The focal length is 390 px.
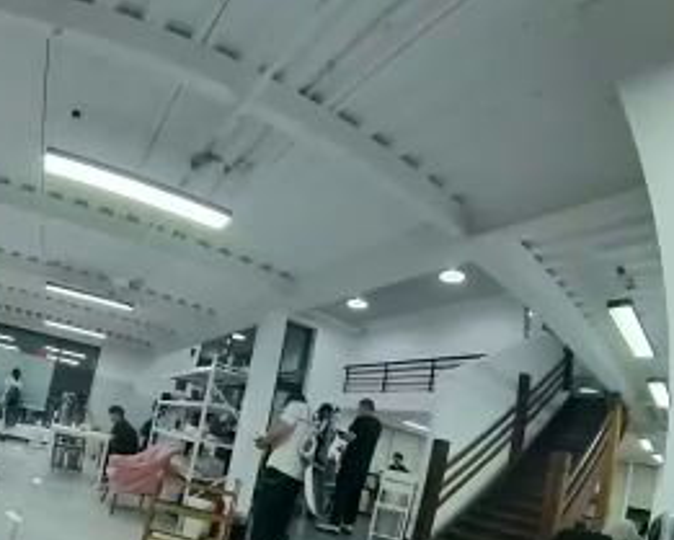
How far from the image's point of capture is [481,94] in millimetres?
2085

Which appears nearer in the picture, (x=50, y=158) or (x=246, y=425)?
(x=50, y=158)

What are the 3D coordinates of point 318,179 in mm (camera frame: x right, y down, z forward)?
(-107, -612, 2835)

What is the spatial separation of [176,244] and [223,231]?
1.584 feet

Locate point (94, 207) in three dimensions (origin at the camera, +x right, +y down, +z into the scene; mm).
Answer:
(-2064, -682, 3133)

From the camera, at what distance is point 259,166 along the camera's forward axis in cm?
273.8

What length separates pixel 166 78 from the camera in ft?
6.68

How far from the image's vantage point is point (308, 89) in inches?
84.38

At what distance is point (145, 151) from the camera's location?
2.55m

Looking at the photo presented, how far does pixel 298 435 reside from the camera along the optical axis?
3.11m

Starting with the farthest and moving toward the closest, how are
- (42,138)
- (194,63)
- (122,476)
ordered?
(122,476) → (42,138) → (194,63)

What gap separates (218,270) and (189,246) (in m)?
0.36

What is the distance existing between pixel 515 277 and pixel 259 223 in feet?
6.68

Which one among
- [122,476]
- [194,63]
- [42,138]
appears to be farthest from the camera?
[122,476]

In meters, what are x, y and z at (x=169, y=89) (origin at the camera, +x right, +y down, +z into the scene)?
(-0.838, -1.061, 2.096)

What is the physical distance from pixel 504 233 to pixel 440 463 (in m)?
2.86

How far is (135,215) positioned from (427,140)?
7.959 feet

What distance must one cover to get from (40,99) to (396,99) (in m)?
2.03

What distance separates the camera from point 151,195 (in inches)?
88.97

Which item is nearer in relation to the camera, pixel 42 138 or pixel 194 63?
pixel 194 63

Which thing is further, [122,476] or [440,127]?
[122,476]

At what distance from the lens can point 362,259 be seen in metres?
3.69

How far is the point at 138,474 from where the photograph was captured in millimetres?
3310
